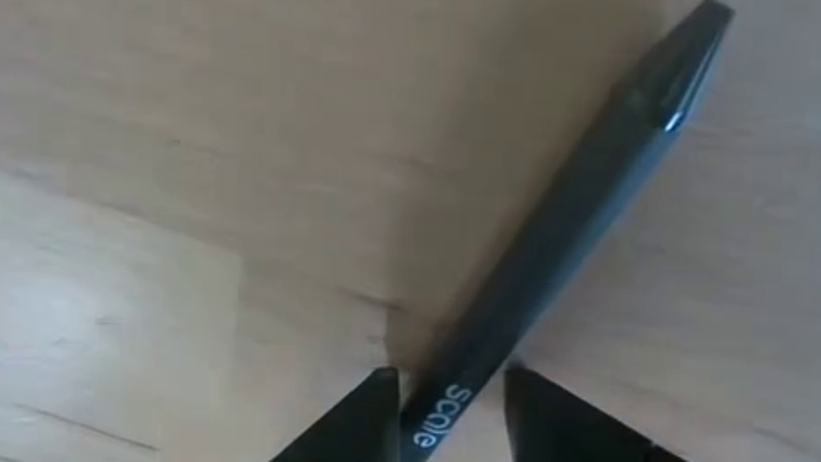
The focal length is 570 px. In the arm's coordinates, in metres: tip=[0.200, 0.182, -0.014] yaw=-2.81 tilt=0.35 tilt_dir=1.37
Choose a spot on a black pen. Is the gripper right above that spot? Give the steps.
Black pen: at (630, 136)
Where the gripper would land: (464, 384)
Error right in the picture ≈ 0.018 m
Error up in the picture ≈ 0.052 m
Picture right, in the arm's axes = (cos(yaw), sin(yaw)) = (cos(-2.81), sin(-2.81)) = (-0.946, -0.326)
Picture up, in the arm's axes = (-sin(yaw), cos(yaw)) = (0.326, -0.946)
Move = error right × picture right + error up × picture up = 0.018 × (-0.946, -0.326) + 0.052 × (0.326, -0.946) = (0.000, -0.055) m
New position = tip + move = (0.200, 0.182) + (0.000, -0.055) = (0.200, 0.127) m
Length of the move = √(0.000² + (-0.055)²) = 0.055 m
Lined up (within 0.02 m)? 0.055 ≥ 0.02, so no
